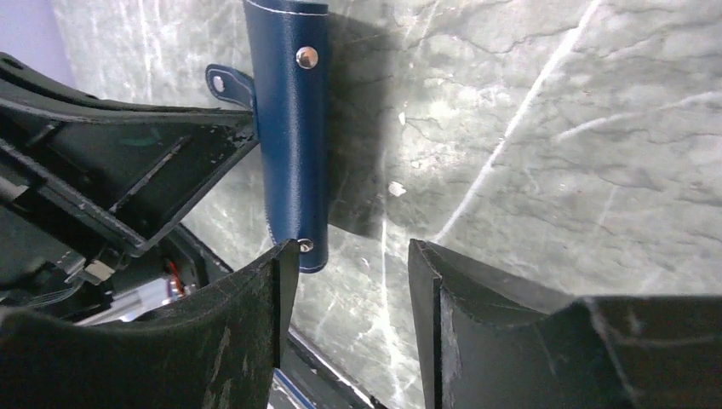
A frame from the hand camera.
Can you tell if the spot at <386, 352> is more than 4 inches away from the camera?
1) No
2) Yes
2
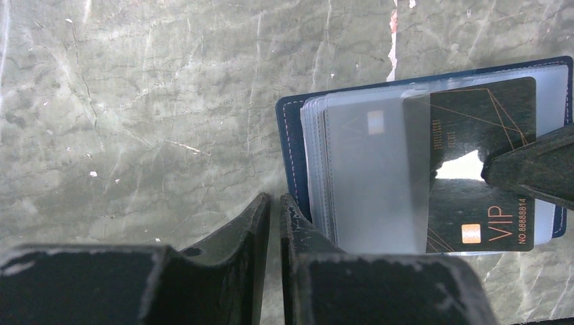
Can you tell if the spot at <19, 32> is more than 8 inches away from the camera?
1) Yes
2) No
2
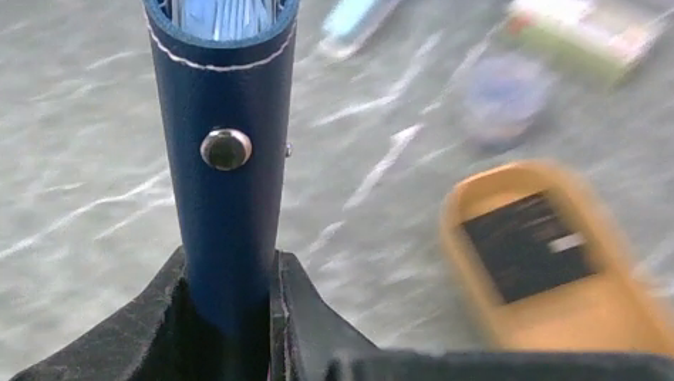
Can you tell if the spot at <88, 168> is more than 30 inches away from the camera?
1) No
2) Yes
1
